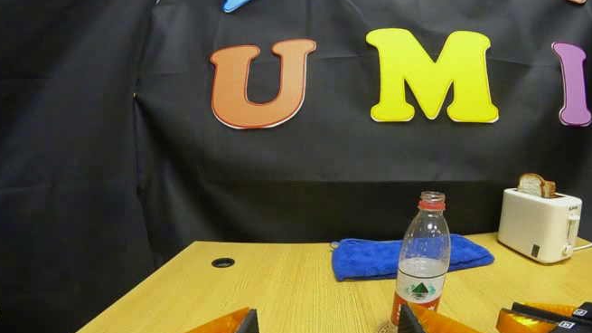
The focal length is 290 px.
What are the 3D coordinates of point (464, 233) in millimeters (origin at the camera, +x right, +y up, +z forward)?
(443, -195, 645)

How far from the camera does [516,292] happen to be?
0.333 m

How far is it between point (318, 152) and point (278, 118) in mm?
138

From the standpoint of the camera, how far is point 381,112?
652 millimetres

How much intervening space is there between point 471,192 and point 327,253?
39.9cm

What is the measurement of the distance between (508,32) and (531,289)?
76.1 cm

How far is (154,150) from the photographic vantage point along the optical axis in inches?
29.93

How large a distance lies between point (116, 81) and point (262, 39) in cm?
43.4

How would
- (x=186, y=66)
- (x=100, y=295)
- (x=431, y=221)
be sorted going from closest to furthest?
(x=431, y=221) → (x=100, y=295) → (x=186, y=66)

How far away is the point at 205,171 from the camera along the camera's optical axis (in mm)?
736

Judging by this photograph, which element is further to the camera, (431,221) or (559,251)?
(559,251)

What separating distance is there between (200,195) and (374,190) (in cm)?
46.3

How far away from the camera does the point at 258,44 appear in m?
0.729

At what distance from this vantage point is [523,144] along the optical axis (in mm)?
573

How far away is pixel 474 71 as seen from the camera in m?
0.594

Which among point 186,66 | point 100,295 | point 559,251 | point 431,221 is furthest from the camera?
point 186,66

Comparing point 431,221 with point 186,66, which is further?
point 186,66

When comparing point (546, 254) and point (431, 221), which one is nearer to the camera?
point (431, 221)

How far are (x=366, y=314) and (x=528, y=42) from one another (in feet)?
2.943

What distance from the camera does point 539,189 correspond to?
1.551 ft

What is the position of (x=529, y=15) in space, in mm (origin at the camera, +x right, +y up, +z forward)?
(680, 563, 538)

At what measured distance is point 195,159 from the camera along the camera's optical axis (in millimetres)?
737

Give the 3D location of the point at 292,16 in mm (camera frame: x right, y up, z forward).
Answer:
(-25, 486, 718)
